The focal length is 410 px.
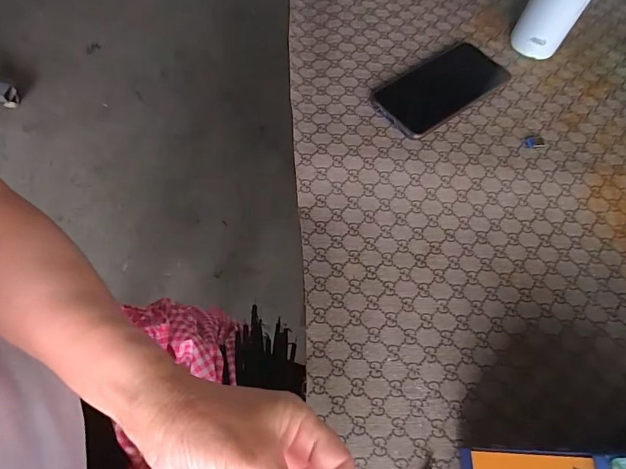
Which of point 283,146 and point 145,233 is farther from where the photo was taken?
point 283,146

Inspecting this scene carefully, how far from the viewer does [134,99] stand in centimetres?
126.9

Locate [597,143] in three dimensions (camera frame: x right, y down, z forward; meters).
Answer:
(0.301, -0.096, 0.432)

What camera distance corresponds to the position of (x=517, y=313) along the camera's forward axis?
35.9 centimetres

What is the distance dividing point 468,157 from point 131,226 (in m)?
0.96

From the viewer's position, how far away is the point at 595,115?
1.474 ft

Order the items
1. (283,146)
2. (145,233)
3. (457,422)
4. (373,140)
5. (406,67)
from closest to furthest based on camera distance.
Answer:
(457,422) < (373,140) < (406,67) < (145,233) < (283,146)

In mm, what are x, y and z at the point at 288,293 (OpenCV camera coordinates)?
(-62, 149, 1032)

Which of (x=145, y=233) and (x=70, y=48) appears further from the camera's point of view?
(x=70, y=48)

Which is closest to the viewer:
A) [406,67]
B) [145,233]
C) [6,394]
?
[6,394]

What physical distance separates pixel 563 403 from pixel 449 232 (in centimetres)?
16.7

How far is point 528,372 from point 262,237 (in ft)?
2.88

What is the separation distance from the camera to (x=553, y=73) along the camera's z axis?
0.47 meters

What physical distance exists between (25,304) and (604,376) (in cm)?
42.5

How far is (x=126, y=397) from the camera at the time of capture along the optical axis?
209 millimetres

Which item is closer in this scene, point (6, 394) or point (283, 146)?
point (6, 394)

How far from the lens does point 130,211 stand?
3.706 feet

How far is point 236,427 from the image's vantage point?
0.631 feet

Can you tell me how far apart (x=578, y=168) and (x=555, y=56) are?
15.7cm

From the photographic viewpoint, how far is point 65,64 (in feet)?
4.22

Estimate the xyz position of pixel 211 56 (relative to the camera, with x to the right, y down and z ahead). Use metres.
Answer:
(-0.323, -0.569, 1.303)

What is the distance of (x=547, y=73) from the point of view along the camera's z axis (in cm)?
47.3

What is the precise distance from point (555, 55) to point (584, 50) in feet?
0.14
